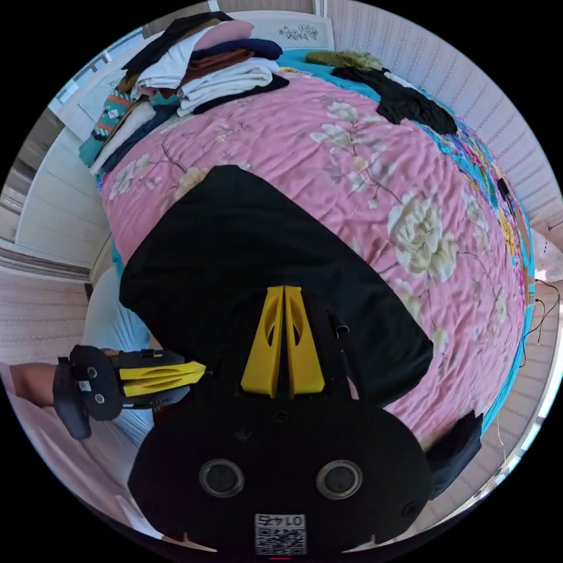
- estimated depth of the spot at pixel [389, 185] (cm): 25
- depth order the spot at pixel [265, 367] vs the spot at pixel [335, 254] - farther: spot at pixel [335, 254]
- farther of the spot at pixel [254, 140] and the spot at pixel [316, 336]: spot at pixel [254, 140]
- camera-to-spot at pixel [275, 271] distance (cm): 21
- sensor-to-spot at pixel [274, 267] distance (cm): 21
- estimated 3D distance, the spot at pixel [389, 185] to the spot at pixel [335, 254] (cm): 21
